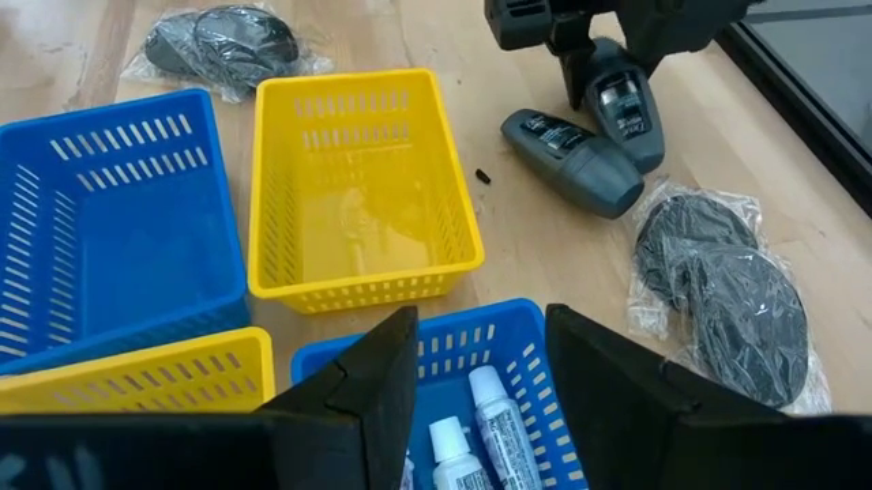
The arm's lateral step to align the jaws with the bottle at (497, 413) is two centimetres right.
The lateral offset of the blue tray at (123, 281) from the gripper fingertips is twenty centimetres left.
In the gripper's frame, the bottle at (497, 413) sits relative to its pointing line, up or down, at nine centimetres down.
